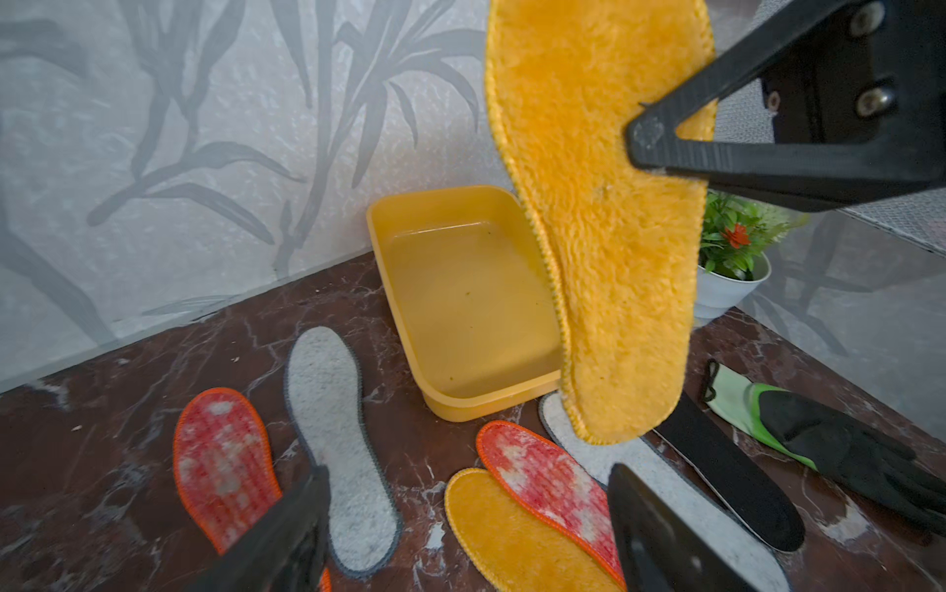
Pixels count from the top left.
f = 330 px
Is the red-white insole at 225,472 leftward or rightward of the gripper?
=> I'd say left.
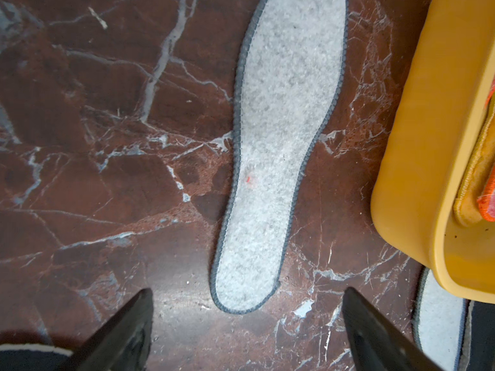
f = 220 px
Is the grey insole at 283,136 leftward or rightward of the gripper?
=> I'd say right.
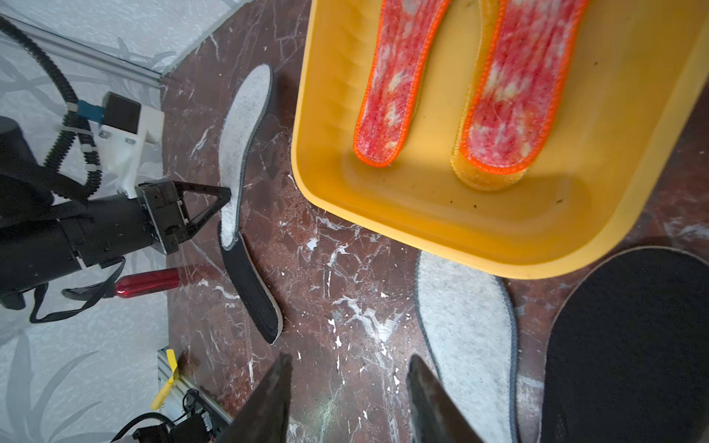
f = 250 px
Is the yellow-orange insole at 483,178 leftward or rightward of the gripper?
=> I'd say right.
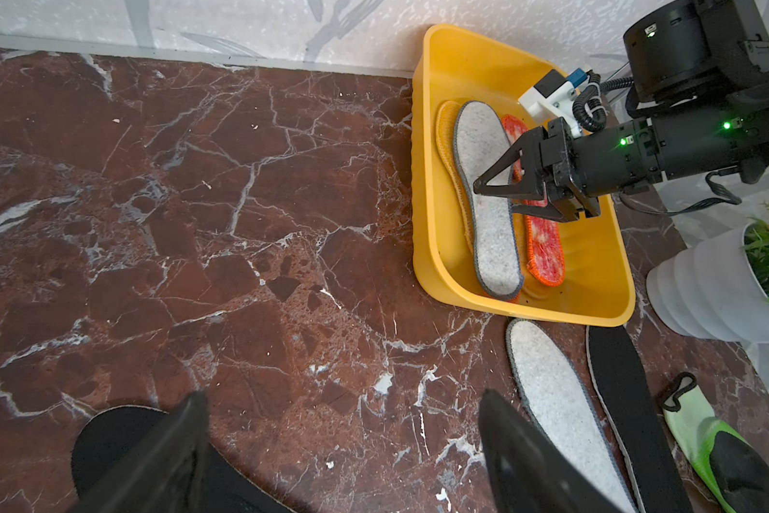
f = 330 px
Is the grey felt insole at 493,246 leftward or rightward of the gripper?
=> I'd say right.
